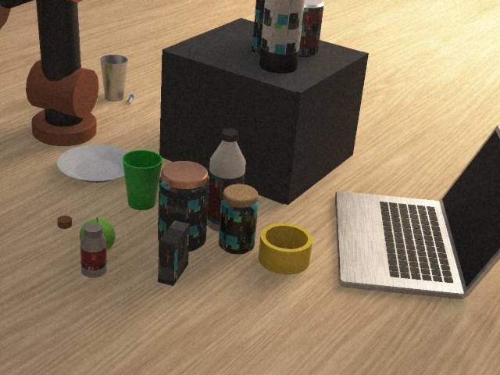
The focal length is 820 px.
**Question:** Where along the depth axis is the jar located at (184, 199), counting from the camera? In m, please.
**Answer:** 1.41

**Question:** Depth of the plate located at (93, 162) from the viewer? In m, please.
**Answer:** 1.73

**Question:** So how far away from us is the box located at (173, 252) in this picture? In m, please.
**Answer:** 1.34

